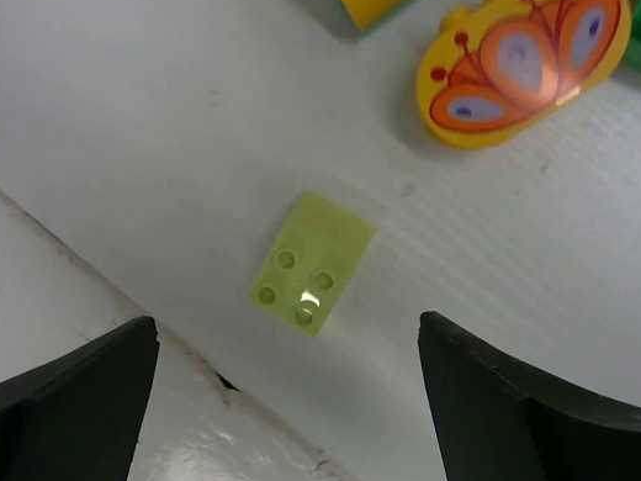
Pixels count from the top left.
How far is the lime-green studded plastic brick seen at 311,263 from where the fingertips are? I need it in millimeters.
roughly 42 millimeters
